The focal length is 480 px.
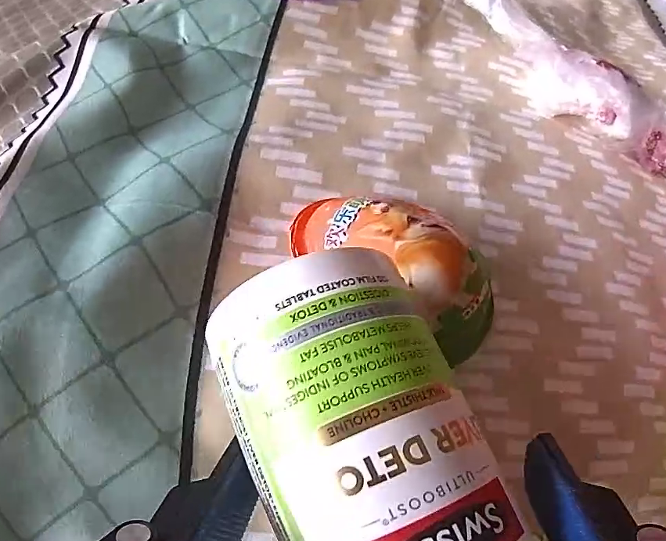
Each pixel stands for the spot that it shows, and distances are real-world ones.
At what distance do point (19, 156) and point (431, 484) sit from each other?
6.64 inches

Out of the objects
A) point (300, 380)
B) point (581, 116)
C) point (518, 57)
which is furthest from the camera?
point (518, 57)

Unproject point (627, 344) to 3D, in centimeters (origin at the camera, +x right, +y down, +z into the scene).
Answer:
(10.8, 2.5, 15.2)

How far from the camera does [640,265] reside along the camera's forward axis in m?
0.174

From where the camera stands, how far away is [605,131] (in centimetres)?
19.6

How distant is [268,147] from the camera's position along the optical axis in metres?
0.170

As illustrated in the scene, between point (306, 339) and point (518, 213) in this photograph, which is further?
point (518, 213)

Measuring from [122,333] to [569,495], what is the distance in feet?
0.387

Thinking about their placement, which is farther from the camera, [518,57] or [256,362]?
[518,57]

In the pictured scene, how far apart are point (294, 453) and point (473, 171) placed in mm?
138

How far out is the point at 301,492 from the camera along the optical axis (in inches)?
3.06

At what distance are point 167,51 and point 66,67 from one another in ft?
0.149

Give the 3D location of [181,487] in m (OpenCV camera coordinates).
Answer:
(-0.032, 0.042, 0.086)

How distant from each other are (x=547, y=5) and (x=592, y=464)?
0.935ft

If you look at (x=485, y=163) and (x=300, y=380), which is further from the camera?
(x=485, y=163)

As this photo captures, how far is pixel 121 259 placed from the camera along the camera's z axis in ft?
0.438

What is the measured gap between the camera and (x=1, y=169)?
0.140 meters

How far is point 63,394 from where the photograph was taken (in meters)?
0.112

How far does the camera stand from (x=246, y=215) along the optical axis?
0.155 m

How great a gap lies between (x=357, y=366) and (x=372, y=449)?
1.5 cm

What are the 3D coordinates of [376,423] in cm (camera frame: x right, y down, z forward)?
(0.7, 2.6, 7.9)

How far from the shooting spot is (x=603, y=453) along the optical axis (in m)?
0.130

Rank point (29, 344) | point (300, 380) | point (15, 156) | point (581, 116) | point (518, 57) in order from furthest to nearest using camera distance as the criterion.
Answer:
1. point (518, 57)
2. point (581, 116)
3. point (15, 156)
4. point (29, 344)
5. point (300, 380)
